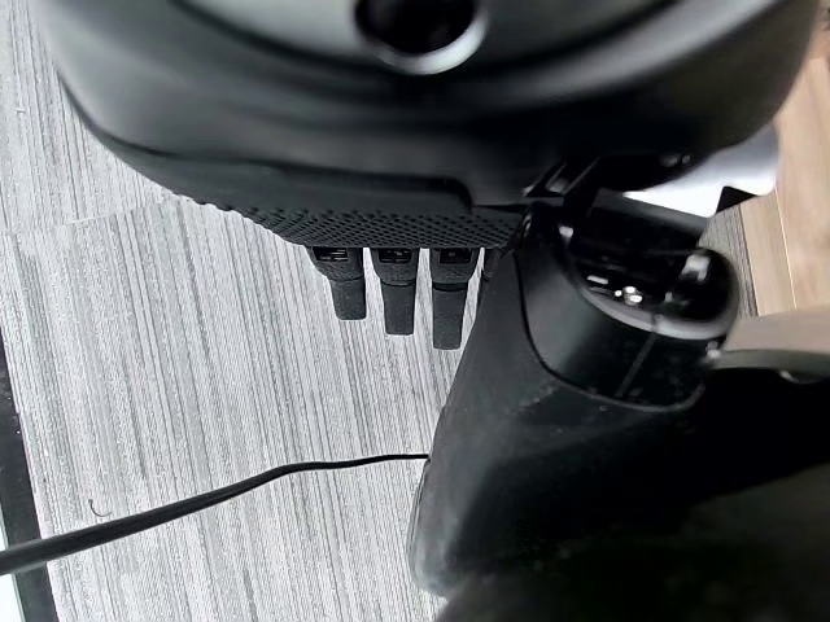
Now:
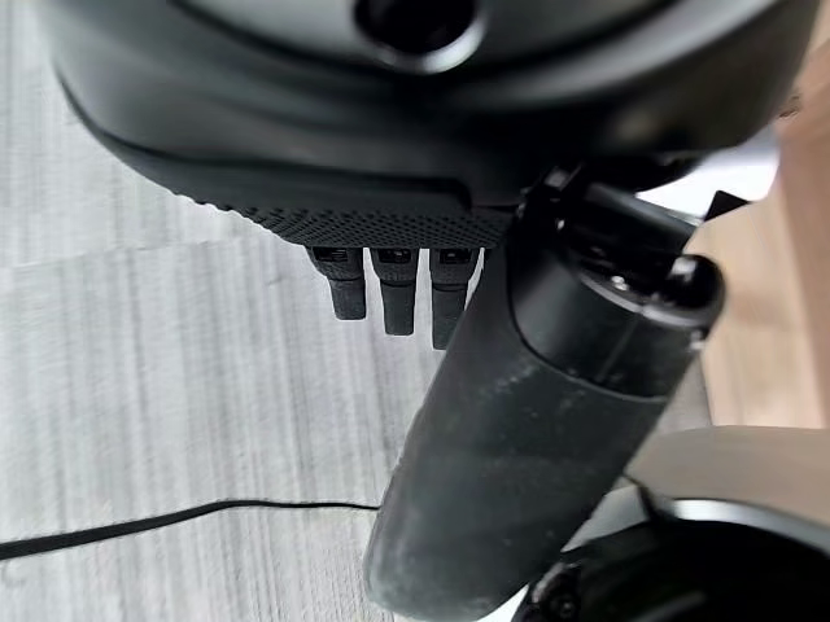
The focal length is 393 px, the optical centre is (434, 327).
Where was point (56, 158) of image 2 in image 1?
hidden
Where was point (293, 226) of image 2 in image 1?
on the gripper
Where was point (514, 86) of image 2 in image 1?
on the gripper
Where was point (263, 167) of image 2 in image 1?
on the gripper
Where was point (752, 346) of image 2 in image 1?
[811, 268]
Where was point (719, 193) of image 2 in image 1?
on the gripper
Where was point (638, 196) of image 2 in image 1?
moved
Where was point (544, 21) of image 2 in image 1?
on the gripper
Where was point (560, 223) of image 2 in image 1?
on the gripper
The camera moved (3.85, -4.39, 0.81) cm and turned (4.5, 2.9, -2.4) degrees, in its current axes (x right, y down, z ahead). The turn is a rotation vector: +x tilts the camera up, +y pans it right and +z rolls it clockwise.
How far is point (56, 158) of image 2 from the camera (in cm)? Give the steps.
Match in image 1: hidden, so can't triangulate
Depth ≈ 62.8 cm
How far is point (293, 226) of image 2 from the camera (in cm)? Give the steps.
Match in image 1: it moves with the camera, so can't triangulate
Depth ≈ 8.0 cm
